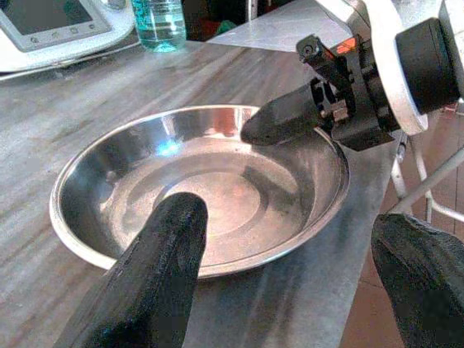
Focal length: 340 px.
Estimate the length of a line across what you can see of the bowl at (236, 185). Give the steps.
Physical size ≈ 16.1 cm
Edge pixels: (51, 218), (347, 166)
Apparent size = √((347 - 51)² + (218 - 166)²) = 301 px
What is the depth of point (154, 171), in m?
0.239
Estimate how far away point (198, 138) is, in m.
0.264
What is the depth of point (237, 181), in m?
0.230
